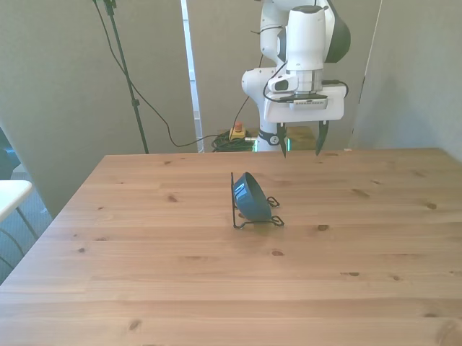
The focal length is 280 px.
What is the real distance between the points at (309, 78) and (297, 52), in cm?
6.2
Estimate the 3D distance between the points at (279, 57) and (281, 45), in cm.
3.3
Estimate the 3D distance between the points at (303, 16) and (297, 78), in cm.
12.2
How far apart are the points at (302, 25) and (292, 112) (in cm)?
19.0
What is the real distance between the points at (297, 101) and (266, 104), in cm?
7.4
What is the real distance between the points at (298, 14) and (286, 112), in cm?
21.3
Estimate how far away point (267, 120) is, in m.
0.708
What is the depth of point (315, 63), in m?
0.627
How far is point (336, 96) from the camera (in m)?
0.675
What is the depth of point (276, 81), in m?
0.670
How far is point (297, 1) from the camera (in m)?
0.786
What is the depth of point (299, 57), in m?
0.624
